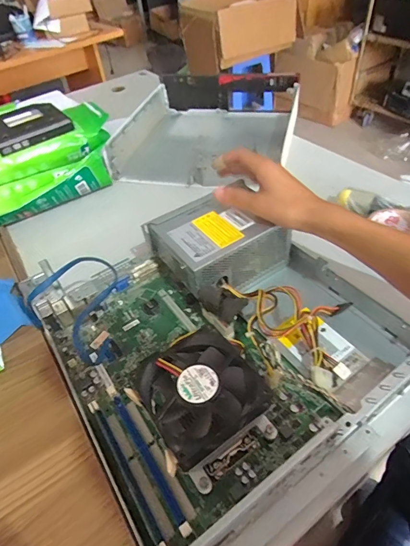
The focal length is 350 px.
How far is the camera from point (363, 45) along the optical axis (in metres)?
2.221

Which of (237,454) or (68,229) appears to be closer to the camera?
(237,454)

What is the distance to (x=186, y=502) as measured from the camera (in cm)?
30.2

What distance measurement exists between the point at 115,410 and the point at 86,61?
2.072 meters

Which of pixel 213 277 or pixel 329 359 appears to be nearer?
pixel 329 359

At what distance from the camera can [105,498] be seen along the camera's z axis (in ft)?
1.055

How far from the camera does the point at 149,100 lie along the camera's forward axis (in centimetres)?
83.5

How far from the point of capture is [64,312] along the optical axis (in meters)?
0.442

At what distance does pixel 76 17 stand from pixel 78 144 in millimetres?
1536

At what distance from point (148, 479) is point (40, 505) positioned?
0.103m

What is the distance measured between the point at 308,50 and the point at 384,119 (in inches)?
27.77

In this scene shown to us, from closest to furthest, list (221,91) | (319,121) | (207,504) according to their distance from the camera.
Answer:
(207,504) < (221,91) < (319,121)

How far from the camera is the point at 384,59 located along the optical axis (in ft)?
7.523

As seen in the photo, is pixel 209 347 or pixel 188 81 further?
pixel 188 81

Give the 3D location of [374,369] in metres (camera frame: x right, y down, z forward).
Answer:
(0.182, 0.104, 0.378)

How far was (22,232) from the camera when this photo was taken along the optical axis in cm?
72.3

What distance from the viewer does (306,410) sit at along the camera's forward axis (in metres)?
0.348

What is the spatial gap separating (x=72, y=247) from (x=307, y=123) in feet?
7.656

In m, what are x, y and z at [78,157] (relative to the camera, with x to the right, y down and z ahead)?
(-0.232, -0.211, 0.644)

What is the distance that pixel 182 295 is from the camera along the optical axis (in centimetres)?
46.9

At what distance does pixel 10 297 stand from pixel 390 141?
2397mm

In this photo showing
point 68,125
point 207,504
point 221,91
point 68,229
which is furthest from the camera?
point 221,91

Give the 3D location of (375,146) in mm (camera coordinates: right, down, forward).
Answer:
(1099, -817, 2274)
